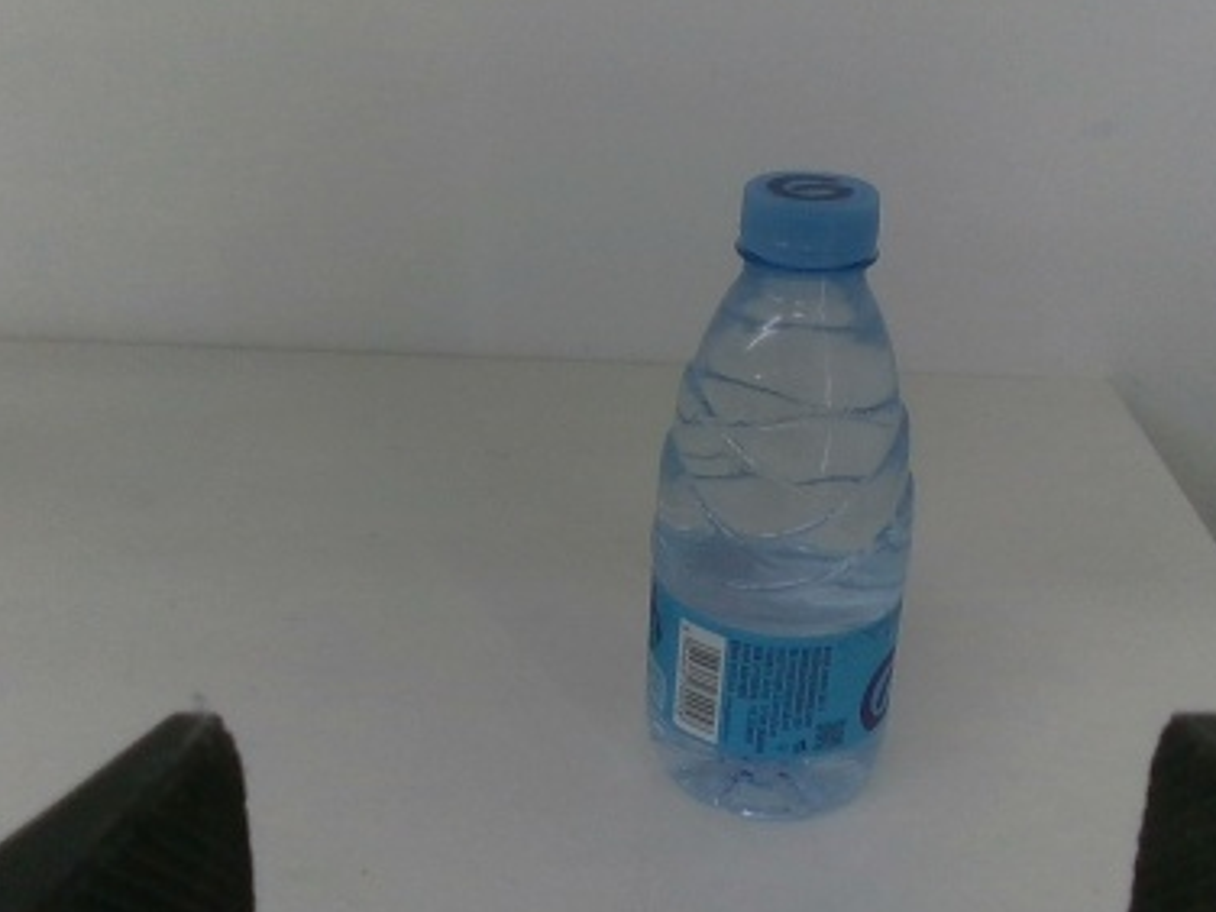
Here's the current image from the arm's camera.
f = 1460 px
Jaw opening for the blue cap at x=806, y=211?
3.0 cm.

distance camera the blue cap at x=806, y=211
32.6 cm.

